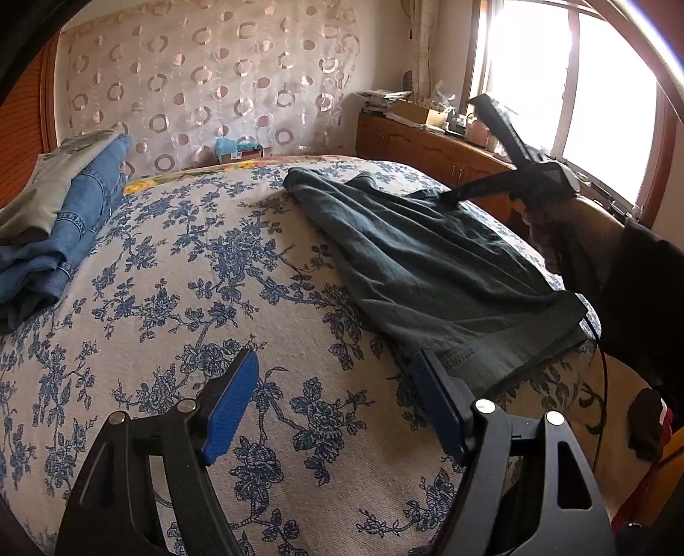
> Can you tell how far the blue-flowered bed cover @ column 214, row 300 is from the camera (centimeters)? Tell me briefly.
16.8 cm from the camera.
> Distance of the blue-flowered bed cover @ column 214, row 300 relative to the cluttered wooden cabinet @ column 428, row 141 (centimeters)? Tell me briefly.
Somewhere around 166.8 cm.
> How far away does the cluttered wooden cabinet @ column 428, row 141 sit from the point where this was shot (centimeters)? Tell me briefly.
Roughly 139.4 cm.
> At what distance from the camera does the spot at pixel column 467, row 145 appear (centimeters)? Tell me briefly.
Close to 124.1 cm.
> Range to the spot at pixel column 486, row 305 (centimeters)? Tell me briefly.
It's 17.5 cm away.
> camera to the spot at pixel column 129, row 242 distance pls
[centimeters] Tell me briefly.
The depth is 20.9 cm.
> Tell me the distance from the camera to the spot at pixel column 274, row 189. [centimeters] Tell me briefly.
Maybe 31.5 cm.
